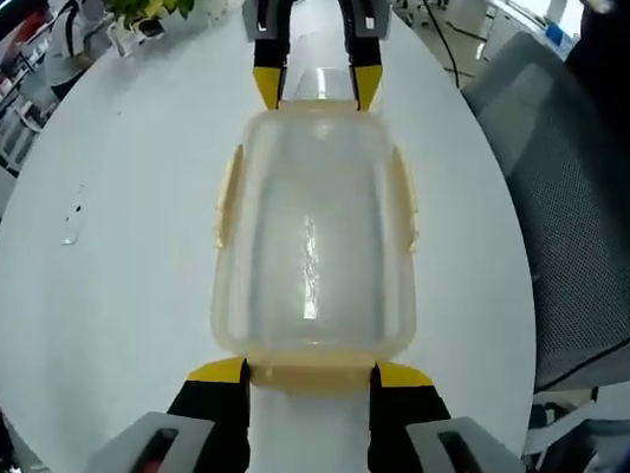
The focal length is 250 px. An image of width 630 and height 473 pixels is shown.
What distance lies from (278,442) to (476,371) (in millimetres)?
184

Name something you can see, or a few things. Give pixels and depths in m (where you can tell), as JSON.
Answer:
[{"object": "round white table", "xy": [115, 225], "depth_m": 0.234}, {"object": "clear plastic food container", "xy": [313, 248]}, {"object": "grey mesh chair", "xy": [588, 225]}]

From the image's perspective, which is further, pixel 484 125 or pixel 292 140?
pixel 484 125

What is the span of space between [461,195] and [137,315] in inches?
13.97

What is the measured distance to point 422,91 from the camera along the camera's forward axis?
11.65 inches

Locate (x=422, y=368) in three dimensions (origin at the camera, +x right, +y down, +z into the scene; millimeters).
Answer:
(90, 108, 173)

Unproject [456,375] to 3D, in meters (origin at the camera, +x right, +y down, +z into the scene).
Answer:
(0.124, 0.119, 0.167)

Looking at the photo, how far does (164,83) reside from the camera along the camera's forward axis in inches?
13.44

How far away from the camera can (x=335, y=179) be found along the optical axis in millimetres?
181

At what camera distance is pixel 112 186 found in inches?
10.11

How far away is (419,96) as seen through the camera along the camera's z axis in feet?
0.953

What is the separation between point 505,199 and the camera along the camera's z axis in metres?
0.228

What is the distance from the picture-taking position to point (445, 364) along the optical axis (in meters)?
0.172

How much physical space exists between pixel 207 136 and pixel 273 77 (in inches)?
6.16

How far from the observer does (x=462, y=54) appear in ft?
6.136

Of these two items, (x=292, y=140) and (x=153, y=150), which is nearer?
(x=292, y=140)

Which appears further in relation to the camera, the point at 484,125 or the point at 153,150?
the point at 484,125

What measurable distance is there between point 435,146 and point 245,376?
0.288 m
